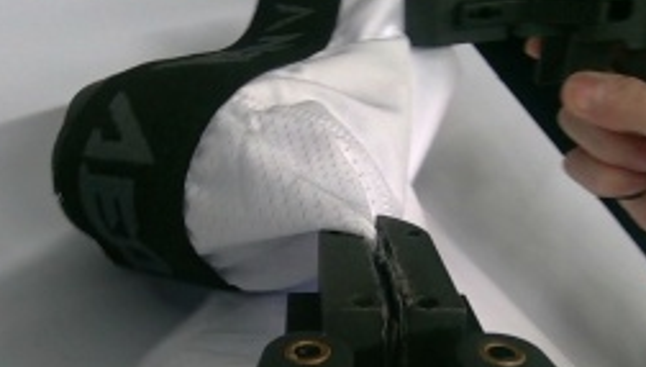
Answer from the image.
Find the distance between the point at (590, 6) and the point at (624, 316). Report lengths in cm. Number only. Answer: 26
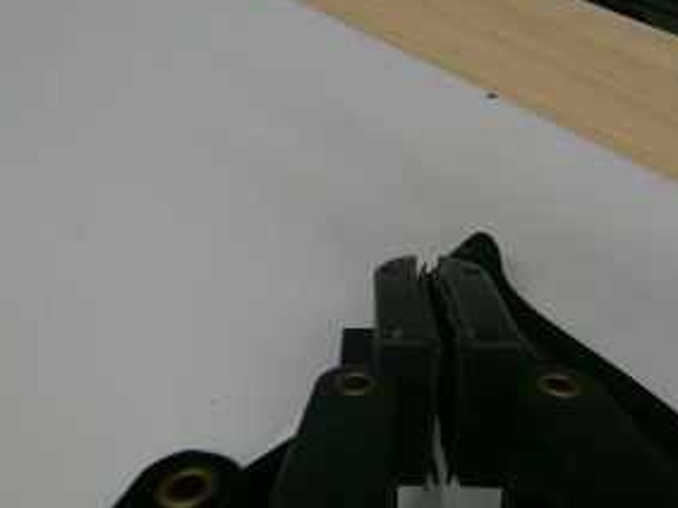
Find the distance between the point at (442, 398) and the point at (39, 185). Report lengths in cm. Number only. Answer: 15
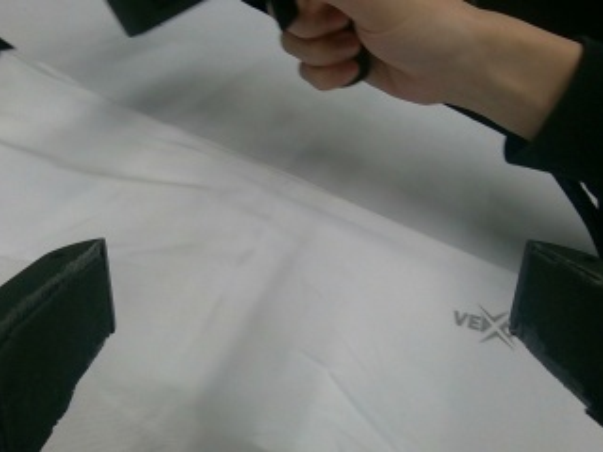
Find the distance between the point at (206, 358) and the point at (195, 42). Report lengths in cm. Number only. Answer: 27
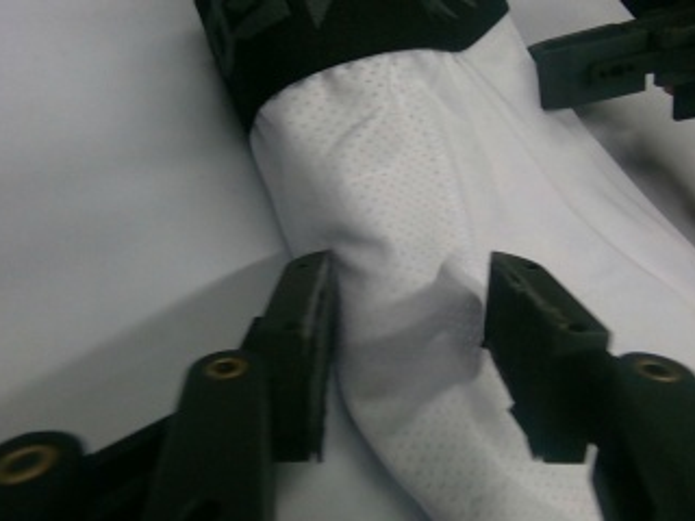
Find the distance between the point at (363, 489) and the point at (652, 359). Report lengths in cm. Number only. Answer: 5
